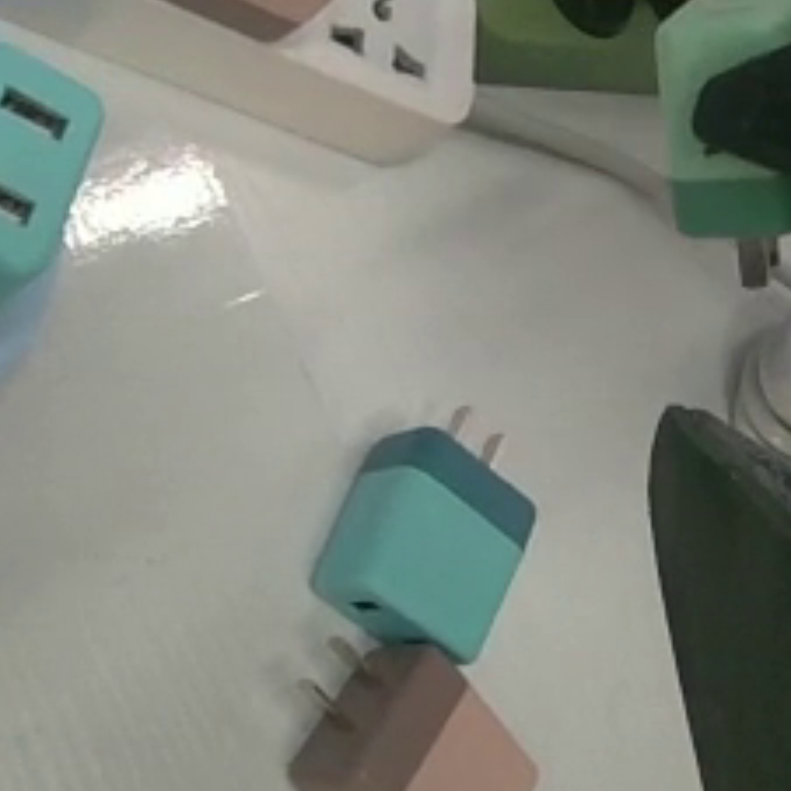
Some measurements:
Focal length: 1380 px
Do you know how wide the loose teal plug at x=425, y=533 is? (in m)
Approx. 0.045 m

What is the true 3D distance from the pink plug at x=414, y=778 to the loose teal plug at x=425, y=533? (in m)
Approx. 0.055 m

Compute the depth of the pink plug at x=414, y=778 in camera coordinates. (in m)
Approx. 0.303 m

